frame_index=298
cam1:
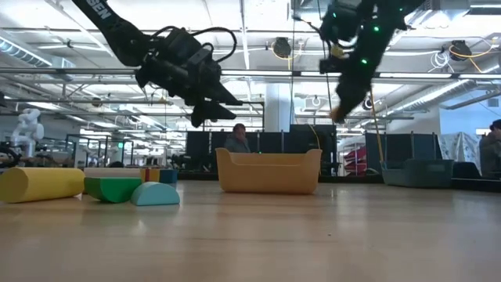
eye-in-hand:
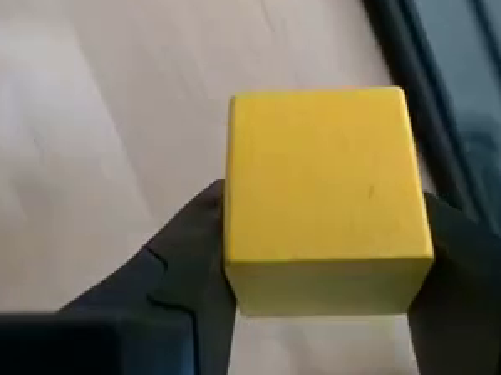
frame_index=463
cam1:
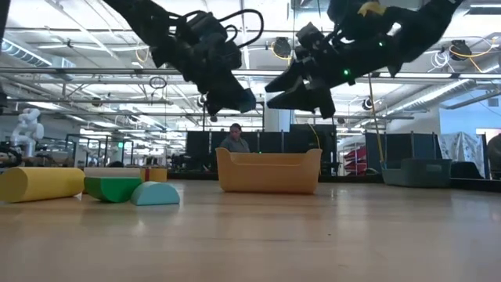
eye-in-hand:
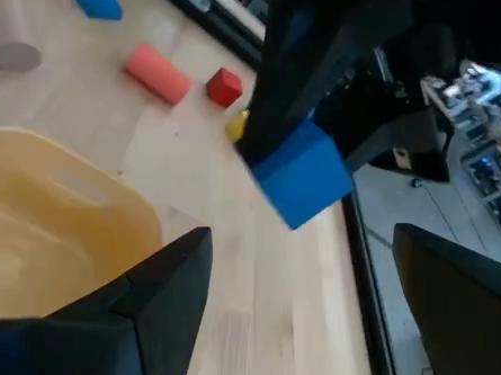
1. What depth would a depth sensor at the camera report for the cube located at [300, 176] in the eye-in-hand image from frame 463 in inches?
5.0 inches
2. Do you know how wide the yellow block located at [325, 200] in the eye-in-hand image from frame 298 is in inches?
1.2 inches
